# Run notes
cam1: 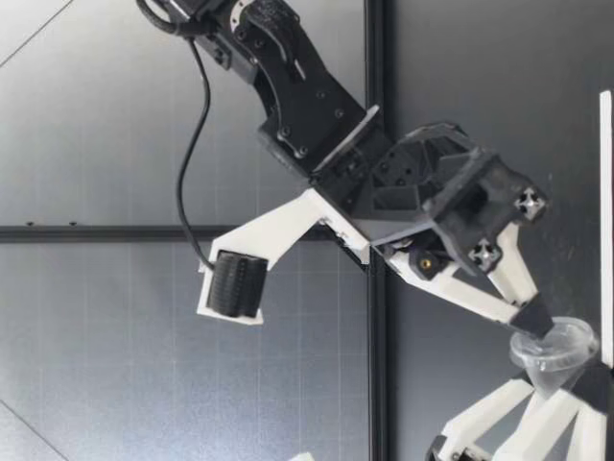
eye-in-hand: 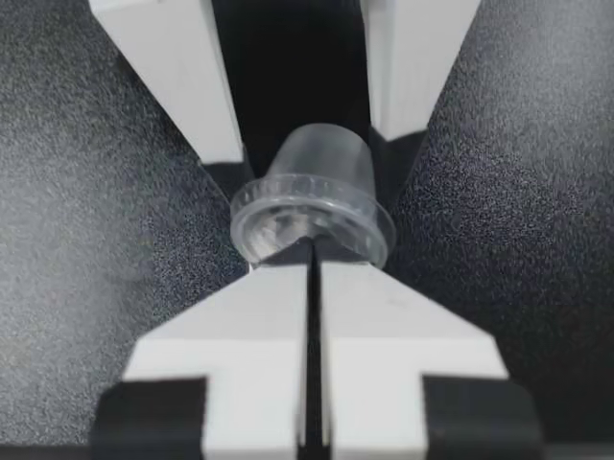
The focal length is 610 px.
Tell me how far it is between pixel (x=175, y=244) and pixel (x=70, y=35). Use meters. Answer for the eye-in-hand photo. about 0.080 m
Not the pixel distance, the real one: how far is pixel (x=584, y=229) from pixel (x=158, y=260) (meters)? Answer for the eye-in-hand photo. about 0.132 m
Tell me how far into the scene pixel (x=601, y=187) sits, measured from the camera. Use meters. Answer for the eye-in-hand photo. about 0.189 m
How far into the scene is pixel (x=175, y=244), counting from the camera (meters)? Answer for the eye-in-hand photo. about 0.190 m
